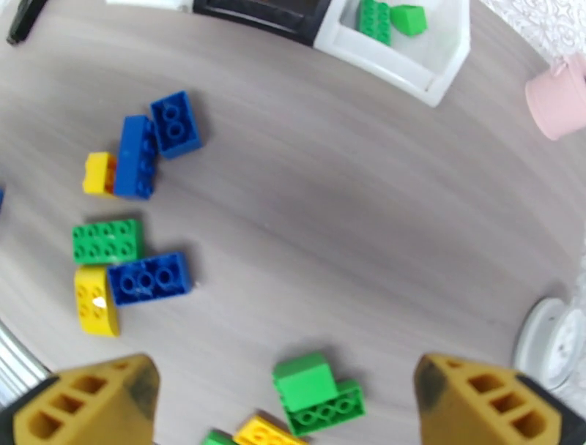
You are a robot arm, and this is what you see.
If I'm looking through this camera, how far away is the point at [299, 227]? 241 millimeters.
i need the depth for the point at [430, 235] 251 millimeters.
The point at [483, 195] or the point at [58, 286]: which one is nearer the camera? The point at [58, 286].
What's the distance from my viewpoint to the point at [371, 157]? 251 millimeters.
